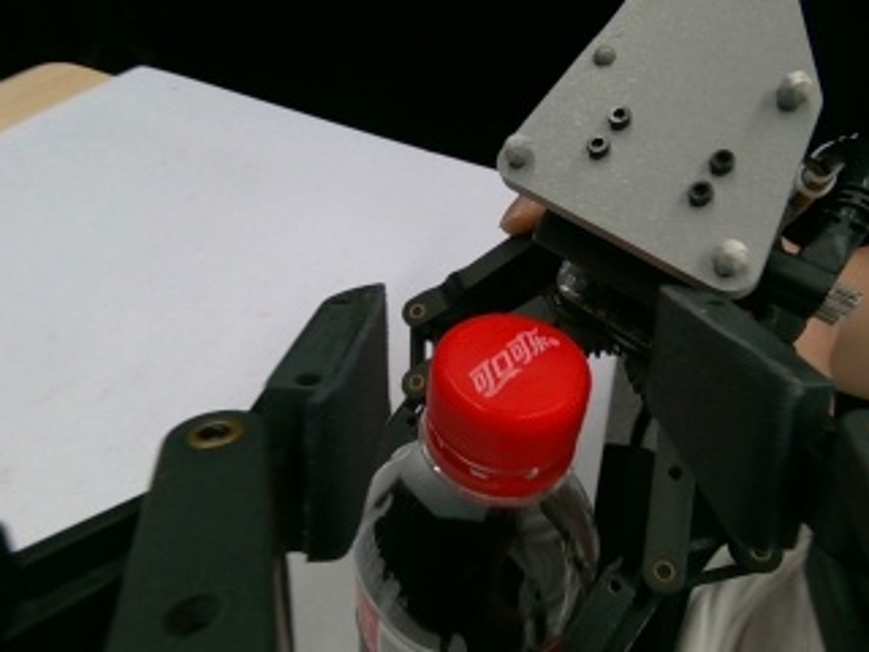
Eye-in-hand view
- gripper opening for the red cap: 0.028 m
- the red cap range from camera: 0.109 m
